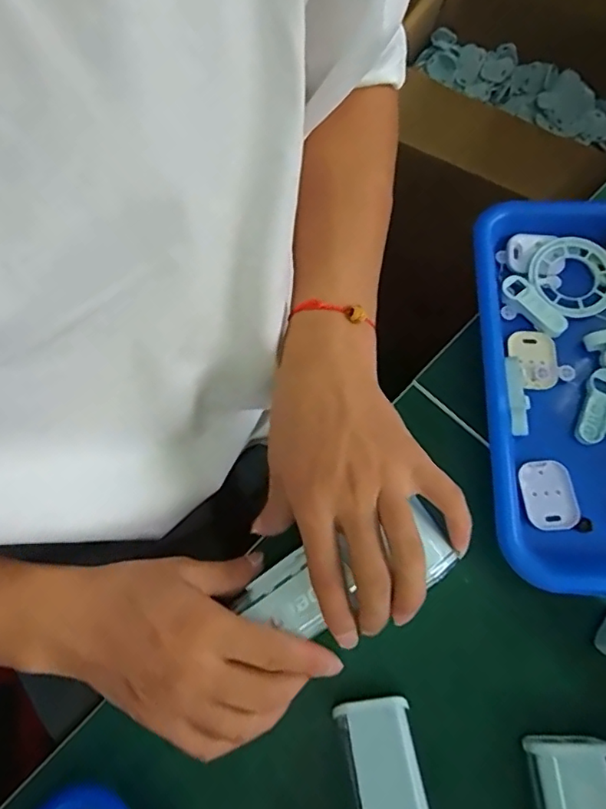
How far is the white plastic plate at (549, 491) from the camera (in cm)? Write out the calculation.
Endpoints: (540, 460), (559, 531)
True size ≈ 4.4 cm
Size in the image = √((559 − 540)² + (531 − 460)²) = 73 px
Focal length ≈ 540 px
Distance from the camera = focal length × true size / size in the image = 540 × 4.4 / 73 = 32.5 cm
